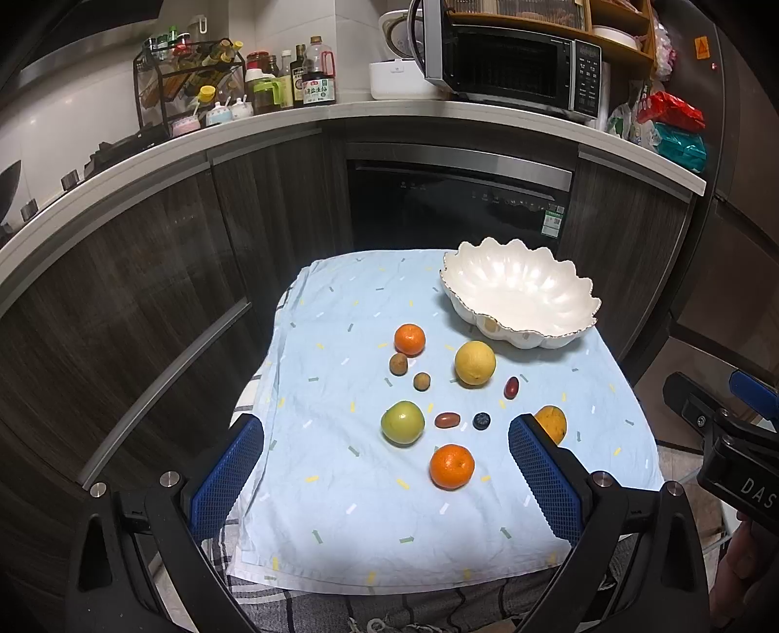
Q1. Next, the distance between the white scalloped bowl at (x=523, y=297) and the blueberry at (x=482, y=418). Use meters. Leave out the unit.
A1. 0.283

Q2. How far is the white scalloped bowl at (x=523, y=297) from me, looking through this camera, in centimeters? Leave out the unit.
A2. 51.3

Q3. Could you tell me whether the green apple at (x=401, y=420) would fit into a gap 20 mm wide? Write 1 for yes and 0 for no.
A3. 0

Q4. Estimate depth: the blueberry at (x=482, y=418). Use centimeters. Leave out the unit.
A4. 33.4

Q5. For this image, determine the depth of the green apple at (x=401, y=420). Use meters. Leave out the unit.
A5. 0.304

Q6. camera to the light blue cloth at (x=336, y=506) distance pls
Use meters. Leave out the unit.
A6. 0.269

